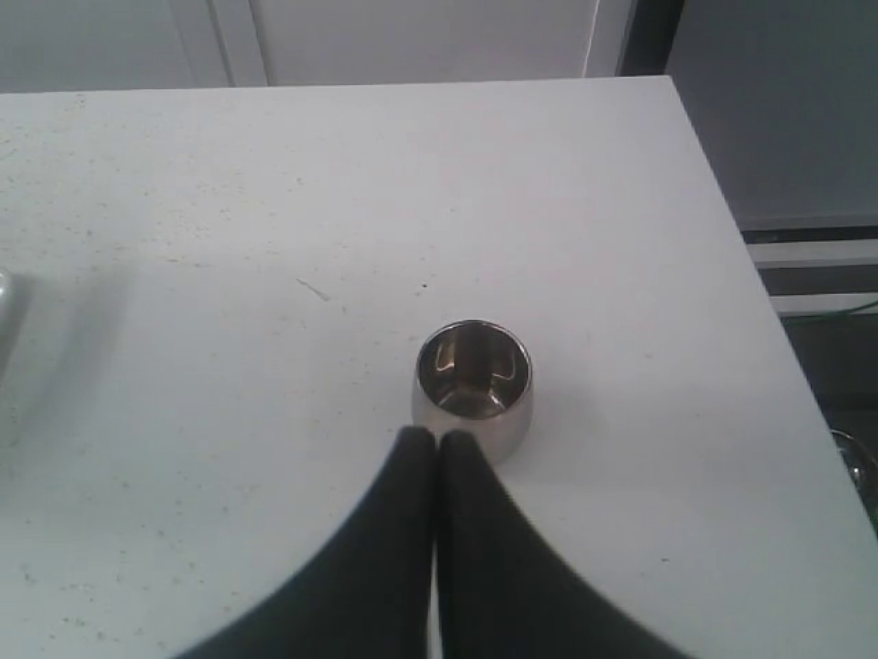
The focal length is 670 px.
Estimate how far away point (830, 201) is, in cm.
109.3
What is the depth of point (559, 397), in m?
0.457
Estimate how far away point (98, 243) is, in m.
0.559
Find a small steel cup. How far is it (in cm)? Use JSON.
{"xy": [473, 371], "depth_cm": 43.2}
